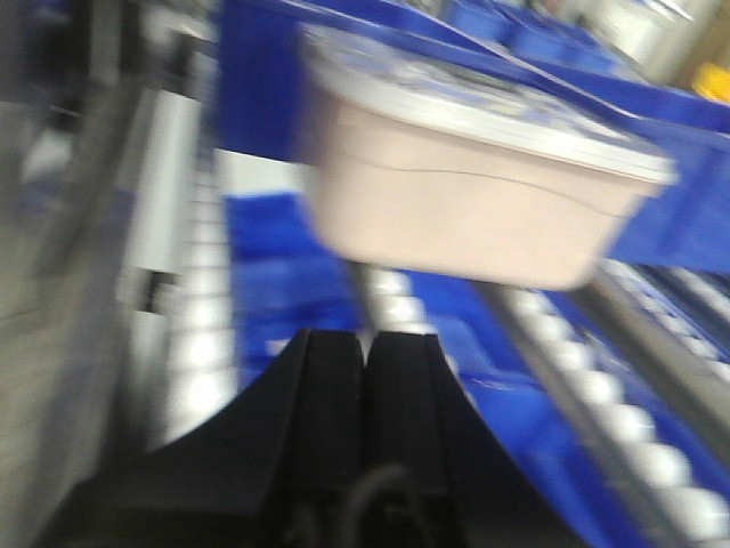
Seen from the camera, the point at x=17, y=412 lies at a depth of 26.4 centimeters.
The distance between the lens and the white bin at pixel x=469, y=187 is 43.1 centimeters.
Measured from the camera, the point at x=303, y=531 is 7.3 centimeters away.
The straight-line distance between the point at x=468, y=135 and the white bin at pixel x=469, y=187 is 4.9 centimeters.
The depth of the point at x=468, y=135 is 39.6 centimeters.
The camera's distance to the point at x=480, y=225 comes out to 45.5 centimeters.
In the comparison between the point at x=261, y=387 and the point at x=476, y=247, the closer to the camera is the point at x=261, y=387.
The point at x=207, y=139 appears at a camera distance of 66.2 centimeters.
